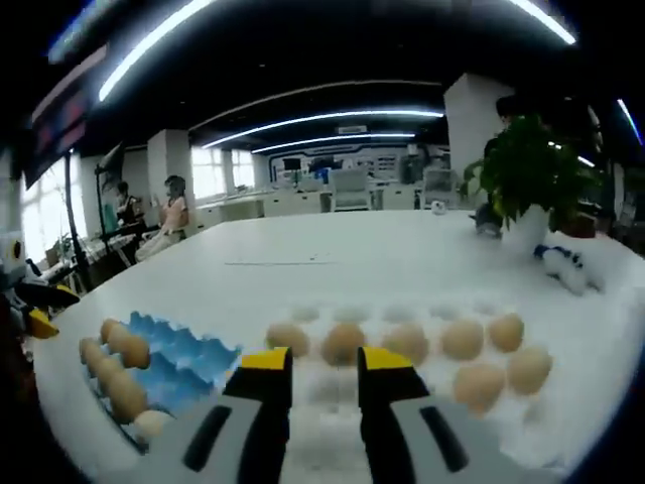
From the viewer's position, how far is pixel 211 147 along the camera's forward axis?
4940mm

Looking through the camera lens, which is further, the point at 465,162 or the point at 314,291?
the point at 465,162

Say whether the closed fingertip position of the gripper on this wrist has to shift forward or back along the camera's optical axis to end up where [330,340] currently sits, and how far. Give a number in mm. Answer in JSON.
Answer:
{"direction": "forward", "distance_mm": 37}

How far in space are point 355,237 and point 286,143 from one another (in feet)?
19.840

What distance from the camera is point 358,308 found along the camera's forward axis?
0.774 feet

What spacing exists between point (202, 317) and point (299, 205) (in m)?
2.416

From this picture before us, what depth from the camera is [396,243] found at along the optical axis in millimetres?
511

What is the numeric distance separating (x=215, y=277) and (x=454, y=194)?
275.4 centimetres

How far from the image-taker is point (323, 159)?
5.243 metres

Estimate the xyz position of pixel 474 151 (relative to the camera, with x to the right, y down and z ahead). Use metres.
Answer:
(2.084, -1.362, 2.186)

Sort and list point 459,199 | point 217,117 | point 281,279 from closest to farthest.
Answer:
point 281,279
point 459,199
point 217,117

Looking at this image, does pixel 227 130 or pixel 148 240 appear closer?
pixel 148 240

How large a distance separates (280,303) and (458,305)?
245mm

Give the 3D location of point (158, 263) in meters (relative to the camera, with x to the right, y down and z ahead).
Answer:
(-0.549, 0.048, 0.537)

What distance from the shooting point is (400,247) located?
1.575 ft

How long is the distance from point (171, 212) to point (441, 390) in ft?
8.407

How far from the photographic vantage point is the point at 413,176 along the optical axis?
9.603ft

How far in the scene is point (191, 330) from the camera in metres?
0.243

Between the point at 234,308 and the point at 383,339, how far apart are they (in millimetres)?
235

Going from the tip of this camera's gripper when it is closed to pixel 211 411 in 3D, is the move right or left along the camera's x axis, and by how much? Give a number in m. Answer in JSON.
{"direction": "left", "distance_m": 0.049}

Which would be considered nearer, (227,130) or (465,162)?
(465,162)

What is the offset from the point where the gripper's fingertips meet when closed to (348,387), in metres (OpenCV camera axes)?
(0.006, 0.047, 0.003)

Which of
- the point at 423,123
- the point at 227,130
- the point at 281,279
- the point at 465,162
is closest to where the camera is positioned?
the point at 281,279

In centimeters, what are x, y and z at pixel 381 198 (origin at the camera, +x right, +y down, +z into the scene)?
(69.6, -63.0, 250.5)

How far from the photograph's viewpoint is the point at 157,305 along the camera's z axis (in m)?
0.305

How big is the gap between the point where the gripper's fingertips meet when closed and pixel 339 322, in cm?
8.5

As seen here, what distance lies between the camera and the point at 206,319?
27.0 cm
